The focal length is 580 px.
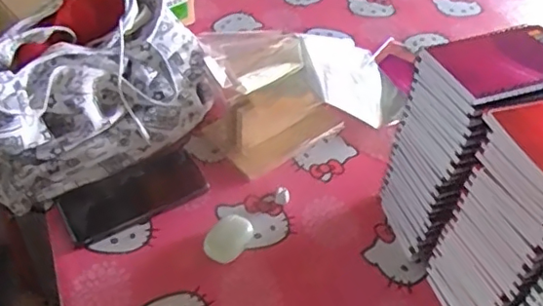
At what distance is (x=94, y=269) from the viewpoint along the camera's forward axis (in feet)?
1.994

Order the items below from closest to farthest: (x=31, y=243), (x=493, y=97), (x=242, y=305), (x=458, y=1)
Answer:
(x=493, y=97) → (x=242, y=305) → (x=458, y=1) → (x=31, y=243)

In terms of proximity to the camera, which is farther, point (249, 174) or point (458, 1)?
point (458, 1)

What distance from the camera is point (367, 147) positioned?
0.747m

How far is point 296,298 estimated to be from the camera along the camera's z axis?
23.23 inches

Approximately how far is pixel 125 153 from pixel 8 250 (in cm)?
97.1

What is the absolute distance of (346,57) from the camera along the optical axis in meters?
0.888

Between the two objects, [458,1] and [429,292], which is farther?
[458,1]

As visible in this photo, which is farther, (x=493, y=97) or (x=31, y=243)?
(x=31, y=243)

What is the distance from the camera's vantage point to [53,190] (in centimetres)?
66.7

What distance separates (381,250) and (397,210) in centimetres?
4.9

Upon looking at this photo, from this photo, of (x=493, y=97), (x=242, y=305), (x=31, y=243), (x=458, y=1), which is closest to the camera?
(x=493, y=97)

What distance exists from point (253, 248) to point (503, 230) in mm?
258

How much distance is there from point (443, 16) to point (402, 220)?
0.491 metres

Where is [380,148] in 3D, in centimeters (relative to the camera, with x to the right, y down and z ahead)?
(14.0, -0.6, 74.6)

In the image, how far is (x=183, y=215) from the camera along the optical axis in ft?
2.162

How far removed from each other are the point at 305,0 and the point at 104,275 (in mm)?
620

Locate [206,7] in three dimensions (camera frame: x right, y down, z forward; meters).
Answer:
(-0.113, -0.251, 0.979)

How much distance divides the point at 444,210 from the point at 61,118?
1.401 feet

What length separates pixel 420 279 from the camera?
0.617 metres

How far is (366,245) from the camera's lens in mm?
643

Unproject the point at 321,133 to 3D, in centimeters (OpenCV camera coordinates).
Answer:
(6.4, -2.5, 75.5)

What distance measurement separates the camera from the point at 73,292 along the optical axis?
1.920 feet
